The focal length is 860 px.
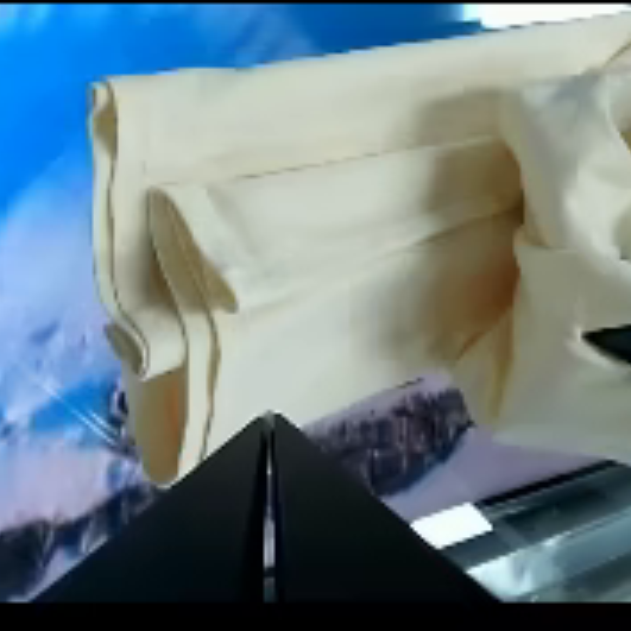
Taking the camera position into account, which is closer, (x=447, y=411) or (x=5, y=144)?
(x=5, y=144)

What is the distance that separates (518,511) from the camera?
0.55m

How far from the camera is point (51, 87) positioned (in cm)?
28.9

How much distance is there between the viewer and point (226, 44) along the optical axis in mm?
325

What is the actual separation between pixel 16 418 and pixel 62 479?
0.115ft

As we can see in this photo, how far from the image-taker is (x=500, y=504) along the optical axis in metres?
0.54

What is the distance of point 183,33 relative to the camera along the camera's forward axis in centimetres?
31.3

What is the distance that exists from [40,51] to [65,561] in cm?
20.2

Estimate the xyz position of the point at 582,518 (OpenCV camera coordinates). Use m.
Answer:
(0.183, 0.139, 0.598)

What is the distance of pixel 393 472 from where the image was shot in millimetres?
465

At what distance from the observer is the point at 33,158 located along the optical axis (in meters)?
0.29

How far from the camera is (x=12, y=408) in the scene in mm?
315

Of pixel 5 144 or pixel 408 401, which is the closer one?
pixel 5 144

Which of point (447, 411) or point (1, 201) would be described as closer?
point (1, 201)

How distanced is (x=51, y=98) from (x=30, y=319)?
3.15 inches

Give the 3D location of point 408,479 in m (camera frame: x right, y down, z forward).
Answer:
(0.051, 0.090, 0.475)

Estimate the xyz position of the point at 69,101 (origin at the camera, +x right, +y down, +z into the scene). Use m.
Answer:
(-0.085, -0.075, 0.294)

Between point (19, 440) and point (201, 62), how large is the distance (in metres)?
0.16

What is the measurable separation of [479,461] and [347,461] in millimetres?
108

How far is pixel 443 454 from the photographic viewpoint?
0.49 meters

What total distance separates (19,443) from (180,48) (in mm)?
161
